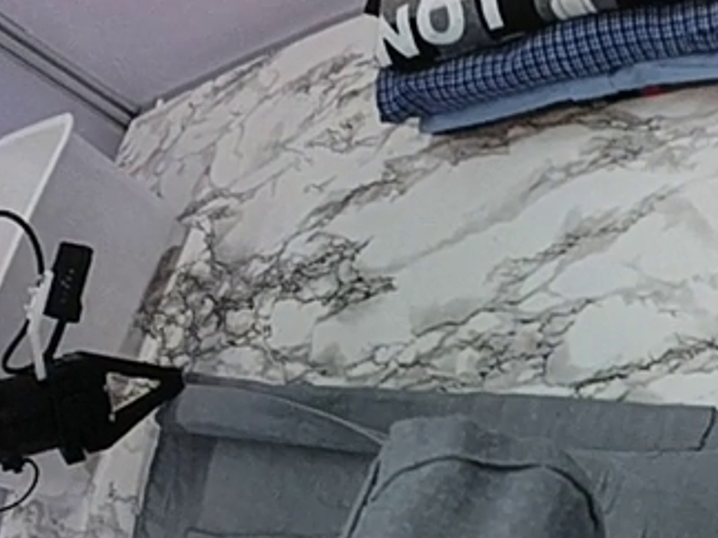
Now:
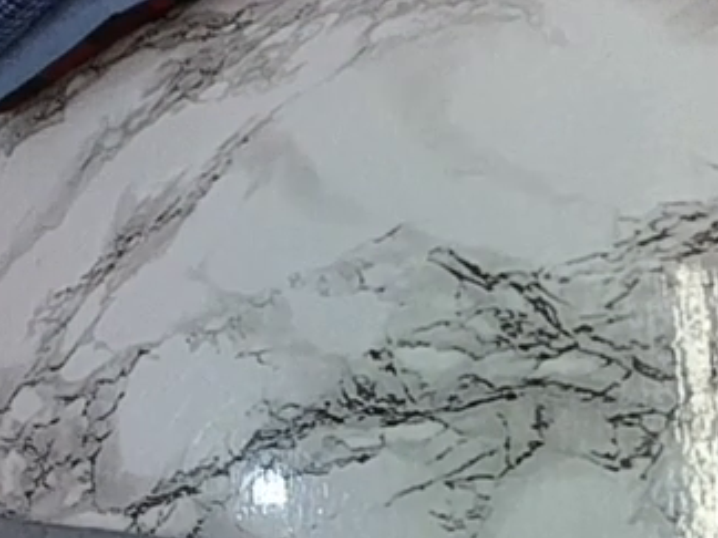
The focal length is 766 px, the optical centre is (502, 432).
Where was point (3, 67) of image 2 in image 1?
[475, 109]
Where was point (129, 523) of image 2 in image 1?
[573, 392]
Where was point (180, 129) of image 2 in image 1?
[613, 181]
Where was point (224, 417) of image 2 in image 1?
[648, 340]
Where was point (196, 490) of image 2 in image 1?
[625, 376]
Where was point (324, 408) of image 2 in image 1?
[711, 341]
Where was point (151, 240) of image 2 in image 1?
[595, 241]
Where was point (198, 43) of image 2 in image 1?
[621, 131]
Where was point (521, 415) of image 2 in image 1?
out of view
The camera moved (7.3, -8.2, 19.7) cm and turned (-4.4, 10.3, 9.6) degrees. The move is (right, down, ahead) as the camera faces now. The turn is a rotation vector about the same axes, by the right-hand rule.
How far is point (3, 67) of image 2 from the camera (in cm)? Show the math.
In image 1: (475, 109)
Lens distortion: too large to triangulate
Depth ≈ 25.3 cm
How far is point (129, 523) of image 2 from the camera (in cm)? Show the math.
In image 1: (573, 392)
Lens distortion: too large to triangulate
Depth ≈ 21.9 cm
